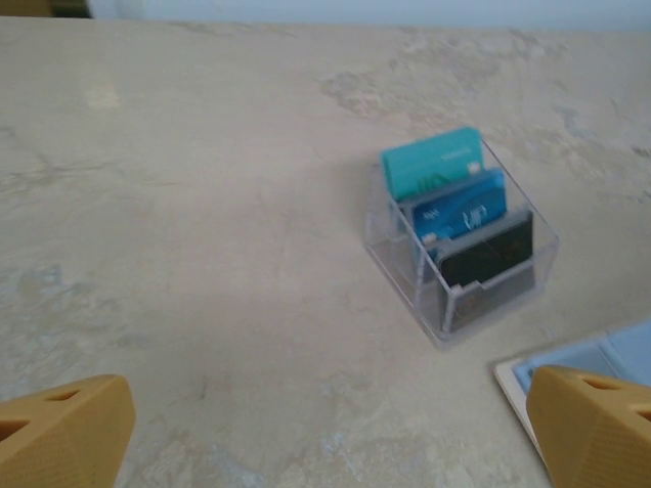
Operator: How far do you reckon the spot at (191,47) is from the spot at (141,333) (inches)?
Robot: Approximately 13.4 in.
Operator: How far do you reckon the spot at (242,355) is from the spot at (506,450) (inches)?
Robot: Approximately 6.6 in.
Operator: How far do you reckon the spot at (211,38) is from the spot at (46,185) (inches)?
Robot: Approximately 10.3 in.
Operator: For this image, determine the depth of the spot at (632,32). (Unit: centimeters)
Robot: Approximately 62.4 cm.
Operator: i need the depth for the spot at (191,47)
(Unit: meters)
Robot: Its depth is about 0.442 m.
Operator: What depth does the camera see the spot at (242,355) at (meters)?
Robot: 0.247 m.
